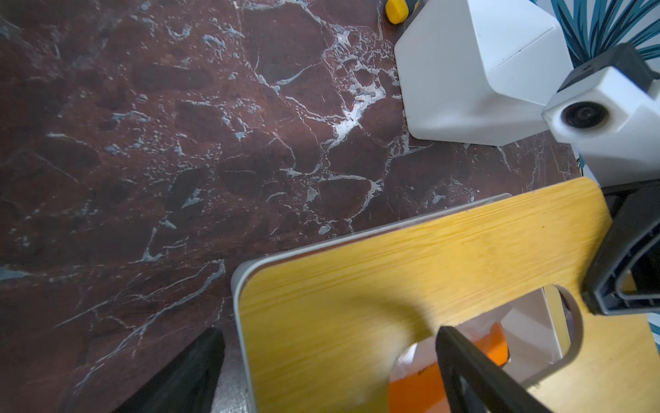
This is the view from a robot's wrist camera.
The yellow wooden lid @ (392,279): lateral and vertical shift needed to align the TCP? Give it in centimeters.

2.7cm right, 1.7cm up

